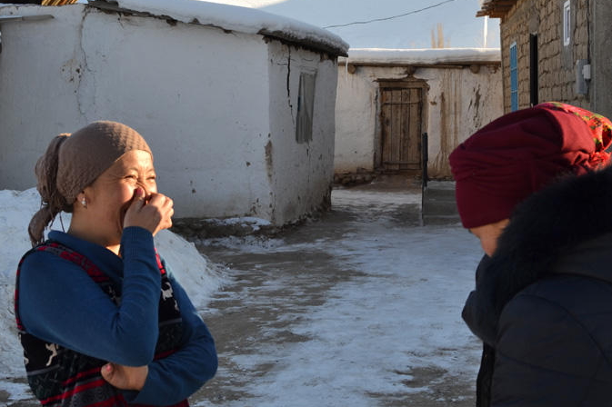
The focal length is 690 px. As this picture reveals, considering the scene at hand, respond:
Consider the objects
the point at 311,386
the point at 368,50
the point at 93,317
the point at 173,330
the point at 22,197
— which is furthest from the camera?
the point at 368,50

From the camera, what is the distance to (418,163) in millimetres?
15934

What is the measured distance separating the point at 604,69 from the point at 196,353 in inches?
210

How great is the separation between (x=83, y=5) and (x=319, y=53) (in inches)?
140

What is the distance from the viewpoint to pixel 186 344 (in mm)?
1666

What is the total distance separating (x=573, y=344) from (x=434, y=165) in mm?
14479

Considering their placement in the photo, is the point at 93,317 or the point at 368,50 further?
the point at 368,50

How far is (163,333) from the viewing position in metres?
1.61

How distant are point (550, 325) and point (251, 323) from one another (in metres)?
4.05

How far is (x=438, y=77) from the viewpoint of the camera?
15.0 m

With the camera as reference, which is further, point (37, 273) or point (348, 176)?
point (348, 176)

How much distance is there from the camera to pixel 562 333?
39.8 inches

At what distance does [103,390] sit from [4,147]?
776 centimetres

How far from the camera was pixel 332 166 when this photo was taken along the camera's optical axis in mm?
11608

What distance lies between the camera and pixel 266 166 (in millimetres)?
8325

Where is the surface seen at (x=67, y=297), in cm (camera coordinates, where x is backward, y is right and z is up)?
(-141, -49, -19)

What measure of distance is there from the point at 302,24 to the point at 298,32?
34 centimetres

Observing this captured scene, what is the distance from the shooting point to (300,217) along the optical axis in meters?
9.60

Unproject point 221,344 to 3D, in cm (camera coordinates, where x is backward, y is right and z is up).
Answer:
(-448, -55, -92)

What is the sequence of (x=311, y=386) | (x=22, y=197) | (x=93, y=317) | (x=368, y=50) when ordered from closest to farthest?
1. (x=93, y=317)
2. (x=311, y=386)
3. (x=22, y=197)
4. (x=368, y=50)

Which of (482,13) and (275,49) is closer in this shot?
(275,49)

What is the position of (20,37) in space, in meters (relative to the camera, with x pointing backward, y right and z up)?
(-8.29, -3.45, 2.00)

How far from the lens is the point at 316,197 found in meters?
10.5
